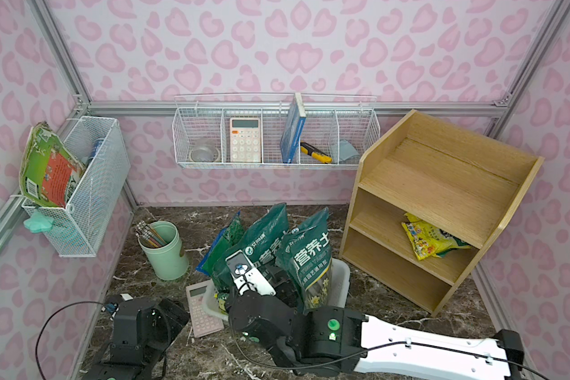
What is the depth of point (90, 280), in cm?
101.8
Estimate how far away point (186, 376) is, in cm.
85.3
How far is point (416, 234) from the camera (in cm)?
87.9
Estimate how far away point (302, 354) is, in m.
0.447
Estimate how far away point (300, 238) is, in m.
0.773
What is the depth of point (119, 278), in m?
1.044
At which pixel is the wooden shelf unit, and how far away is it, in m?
(430, 198), 0.795 m
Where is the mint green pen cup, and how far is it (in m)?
(168, 261), 0.980 m
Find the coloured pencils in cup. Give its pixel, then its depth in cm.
(150, 238), 93.3 cm
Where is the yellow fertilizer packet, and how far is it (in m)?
(427, 240), 0.864 m
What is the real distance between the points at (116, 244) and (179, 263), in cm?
33.3
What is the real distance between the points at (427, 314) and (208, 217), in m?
0.769
